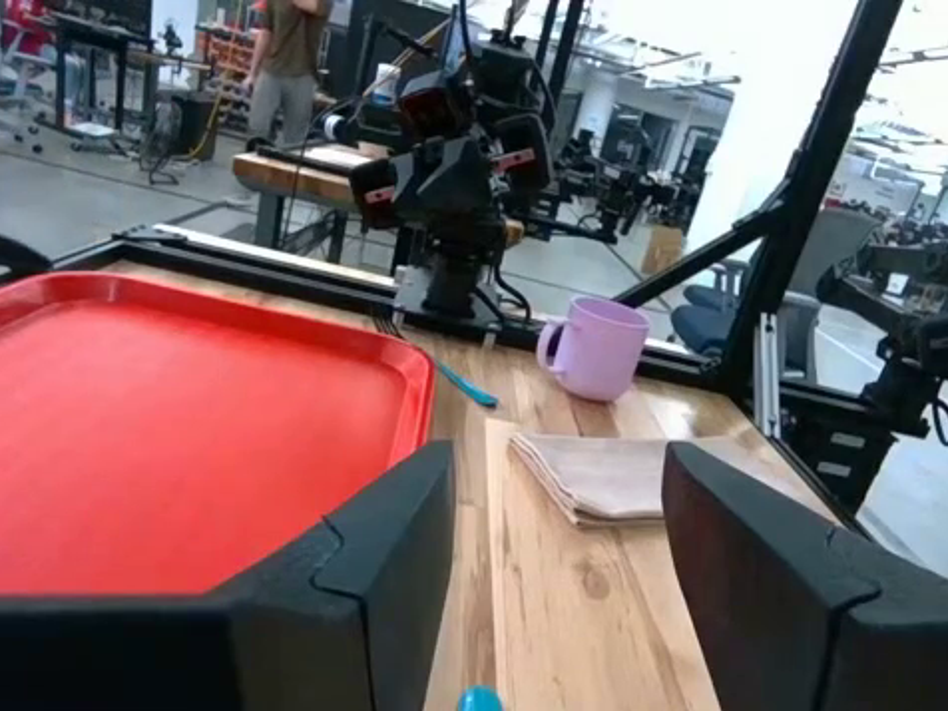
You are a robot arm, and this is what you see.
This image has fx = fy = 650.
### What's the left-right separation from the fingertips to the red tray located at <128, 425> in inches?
left 10.3 in

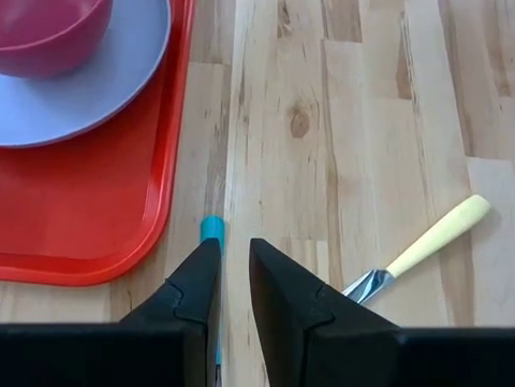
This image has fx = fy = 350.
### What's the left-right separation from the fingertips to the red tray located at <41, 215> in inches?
left 5.7 in

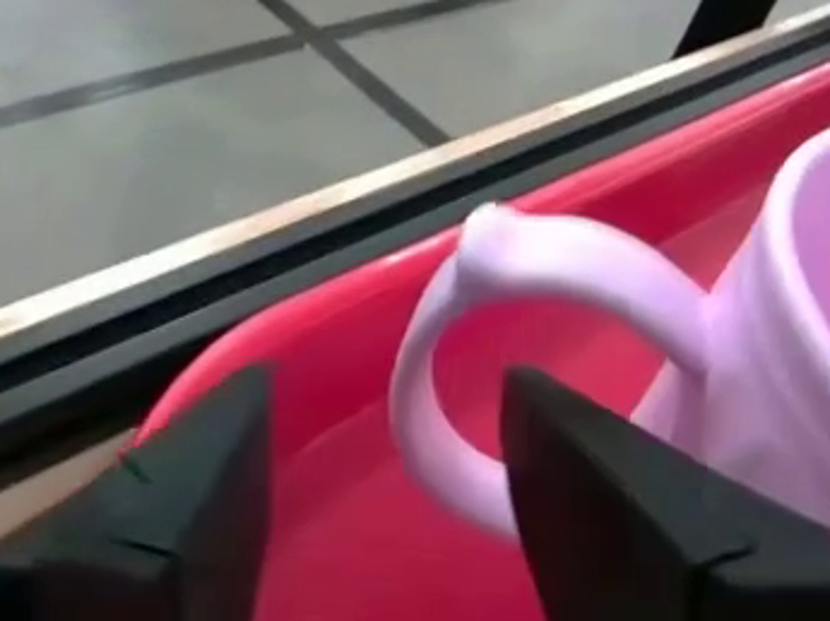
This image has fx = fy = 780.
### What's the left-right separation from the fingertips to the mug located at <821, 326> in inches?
right 1.5 in

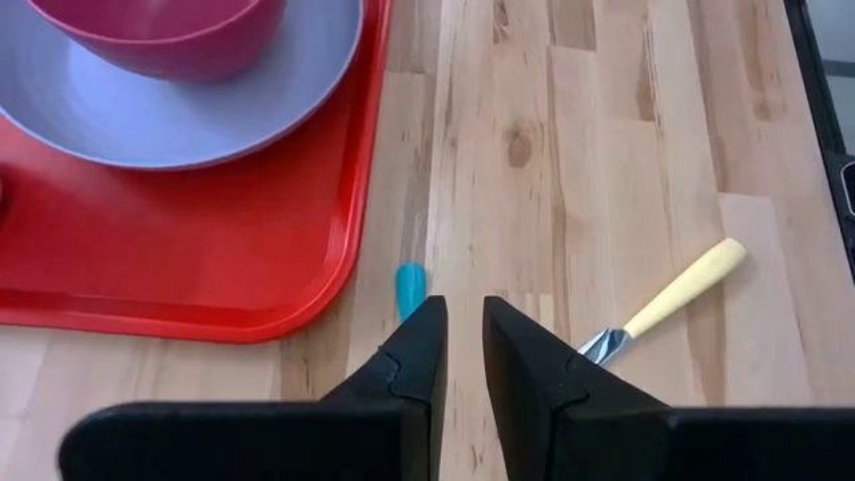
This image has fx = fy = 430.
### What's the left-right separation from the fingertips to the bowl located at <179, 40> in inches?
left 5.6 in

